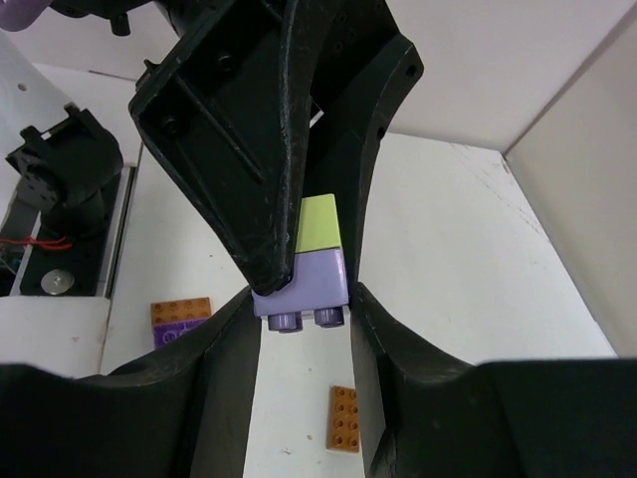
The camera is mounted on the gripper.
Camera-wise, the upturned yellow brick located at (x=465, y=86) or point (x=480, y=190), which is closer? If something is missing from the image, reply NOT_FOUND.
NOT_FOUND
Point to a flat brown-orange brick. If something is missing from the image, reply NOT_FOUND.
(x=343, y=417)
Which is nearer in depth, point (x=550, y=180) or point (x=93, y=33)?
Point (x=93, y=33).
